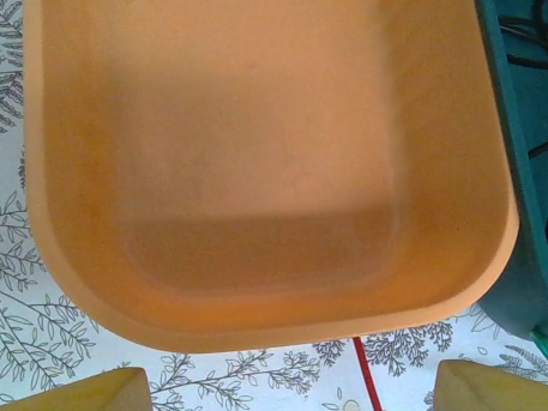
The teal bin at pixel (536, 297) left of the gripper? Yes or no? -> no
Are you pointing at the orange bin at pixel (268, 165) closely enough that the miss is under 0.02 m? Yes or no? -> yes
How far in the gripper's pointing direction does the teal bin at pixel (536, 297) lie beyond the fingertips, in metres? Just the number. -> 0.07
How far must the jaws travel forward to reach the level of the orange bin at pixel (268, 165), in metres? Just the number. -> 0.13
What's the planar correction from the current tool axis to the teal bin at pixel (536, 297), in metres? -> right: 0.09, down: 0.03
